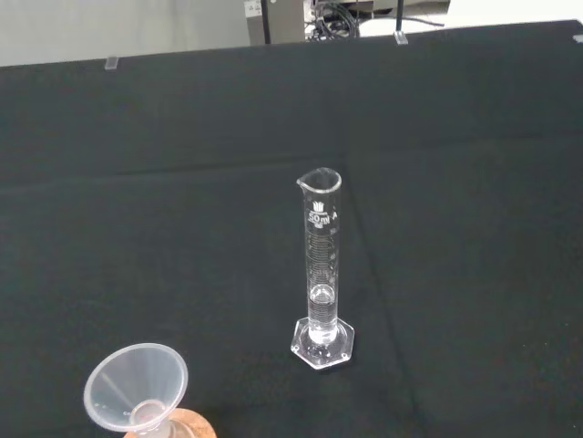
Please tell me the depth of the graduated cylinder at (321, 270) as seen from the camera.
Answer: 447 mm.
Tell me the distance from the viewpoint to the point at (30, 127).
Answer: 819 mm.
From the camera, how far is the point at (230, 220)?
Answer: 658 mm.
